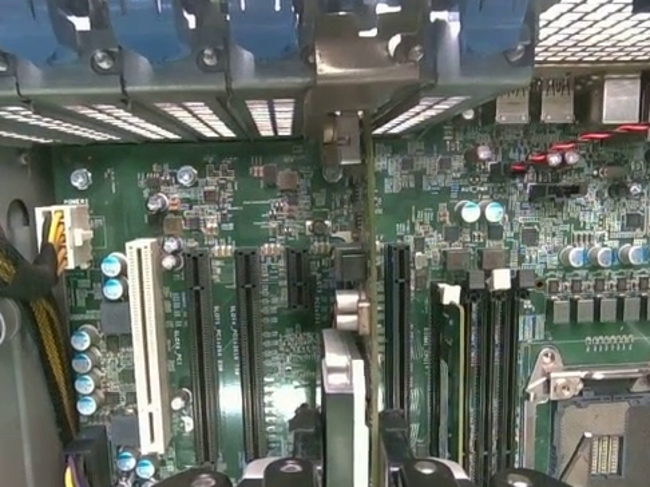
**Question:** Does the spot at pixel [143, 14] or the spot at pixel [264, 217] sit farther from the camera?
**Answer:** The more distant is the spot at pixel [264, 217].

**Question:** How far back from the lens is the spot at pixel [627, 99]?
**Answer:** The depth is 19.3 centimetres.

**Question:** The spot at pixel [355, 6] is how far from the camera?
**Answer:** 10.2 centimetres from the camera.

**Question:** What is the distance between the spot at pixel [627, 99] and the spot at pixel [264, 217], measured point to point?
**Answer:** Best guess: 14.4 centimetres.

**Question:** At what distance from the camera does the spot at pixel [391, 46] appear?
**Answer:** Around 10.6 centimetres.

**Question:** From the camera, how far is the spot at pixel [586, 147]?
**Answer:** 22.1 centimetres.

